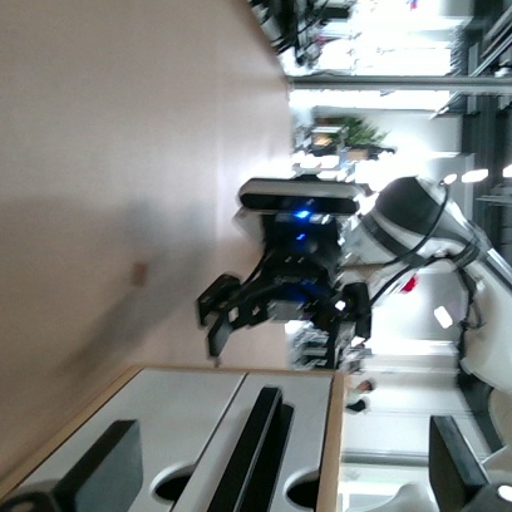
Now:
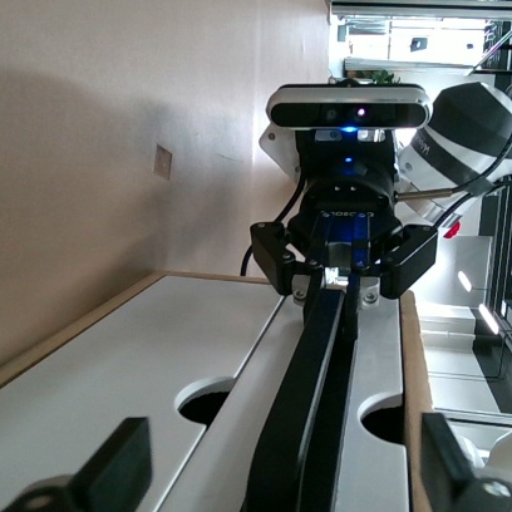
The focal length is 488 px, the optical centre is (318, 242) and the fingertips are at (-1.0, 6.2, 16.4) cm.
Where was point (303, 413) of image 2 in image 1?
[238, 487]
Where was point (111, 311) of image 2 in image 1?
[98, 408]
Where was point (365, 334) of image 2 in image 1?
[300, 417]
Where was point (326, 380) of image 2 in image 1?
[258, 461]
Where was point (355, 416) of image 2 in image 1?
[282, 489]
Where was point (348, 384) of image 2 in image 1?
[279, 463]
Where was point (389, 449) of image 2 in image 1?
out of view
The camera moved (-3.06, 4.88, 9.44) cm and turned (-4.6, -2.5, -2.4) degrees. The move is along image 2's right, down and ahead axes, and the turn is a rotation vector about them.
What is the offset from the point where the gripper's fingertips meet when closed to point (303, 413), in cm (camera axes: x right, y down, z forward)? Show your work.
In image 1: (238, 487)
Lens distortion: small
Without the rotation = (238, 487) rotated by (4.6, 2.5, 2.4) degrees = (253, 435)
Disparity in x = 253 - 303 = -50 px
Pixels from centre = 253 - 318 = -65 px
Depth = (focal length * move right - pixels from centre * move ahead) / disparity = (488 * (-3.06) - (-65) * 9.44) / (-50) = (-1493.28 - (-613.6)) / (-50) = -879.68 / (-50) = 17.6 cm
Right of the camera = (x - centre x) * depth / focal length = (303 - 318) * 17.6 / 488 = -0.5 cm
Down from the camera = (y - centre y) * depth / focal length = (413 - 242) * 17.6 / 488 = 6.2 cm
From the fingertips = (right, down, depth) - fingertips = (-0.5, 6.2, 17.6) - (-1.0, 6.2, 16.4) = (0.5, 0.0, 1.2) cm
Would closing now pinch that exact spot? maybe
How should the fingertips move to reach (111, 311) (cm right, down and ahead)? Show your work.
In image 1: (98, 408)
Lens distortion: small
Without the rotation = (98, 408) rotated by (4.6, 2.5, 2.4) degrees = (122, 354)
Disparity in y = 354 - 311 = 43 px
Pixels from centre = 354 - 242 = 112 px
Depth = (focal length * move down - pixels from centre * move ahead) / disparity = (488 * 4.88 - 112 * 9.44) / 43 = (2381.44 - 1057.28) / 43 = 1324.16 / 43 = 30.8 cm
Right of the camera: about -13.2 cm
Down from the camera: about 4.4 cm
From the fingertips = (right, down, depth) - fingertips = (-13.2, 4.4, 30.8) - (-1.0, 6.2, 16.4) = (-12.2, -1.8, 14.4) cm
Would closing now pinch that exact spot? no
